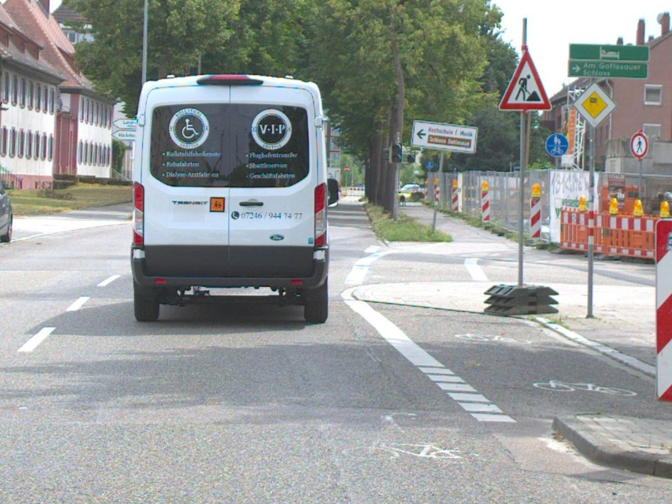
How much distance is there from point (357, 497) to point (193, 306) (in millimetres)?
11675

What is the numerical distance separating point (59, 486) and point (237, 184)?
10.5m

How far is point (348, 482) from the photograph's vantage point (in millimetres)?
11009

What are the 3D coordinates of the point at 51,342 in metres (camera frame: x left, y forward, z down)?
(2.56, 19.46, 0.81)

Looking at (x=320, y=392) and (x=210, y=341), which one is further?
(x=210, y=341)

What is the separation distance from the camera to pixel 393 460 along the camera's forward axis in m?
11.8

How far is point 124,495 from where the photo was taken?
409 inches

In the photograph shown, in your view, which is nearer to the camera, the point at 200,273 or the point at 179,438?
the point at 179,438

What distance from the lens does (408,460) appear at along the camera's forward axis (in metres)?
11.9

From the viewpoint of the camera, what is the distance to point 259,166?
68.9 ft

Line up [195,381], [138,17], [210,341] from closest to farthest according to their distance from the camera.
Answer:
[195,381], [210,341], [138,17]

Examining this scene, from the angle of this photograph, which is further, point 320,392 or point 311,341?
point 311,341

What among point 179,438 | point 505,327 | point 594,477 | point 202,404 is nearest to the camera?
point 594,477

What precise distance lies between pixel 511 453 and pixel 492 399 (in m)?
3.02

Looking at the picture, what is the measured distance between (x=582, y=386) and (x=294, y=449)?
5.38 m

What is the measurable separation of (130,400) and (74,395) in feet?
1.84

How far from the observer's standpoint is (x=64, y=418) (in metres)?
13.7

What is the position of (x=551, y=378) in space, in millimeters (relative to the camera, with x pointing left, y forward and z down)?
(-1725, 17554, 1007)

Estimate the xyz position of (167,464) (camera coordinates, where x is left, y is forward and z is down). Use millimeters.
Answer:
(900, 11646, 1128)

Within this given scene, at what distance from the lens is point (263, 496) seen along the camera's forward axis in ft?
34.2

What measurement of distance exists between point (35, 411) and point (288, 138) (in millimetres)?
7456

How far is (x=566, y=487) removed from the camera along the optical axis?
11359 millimetres

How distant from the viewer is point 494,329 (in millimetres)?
23092
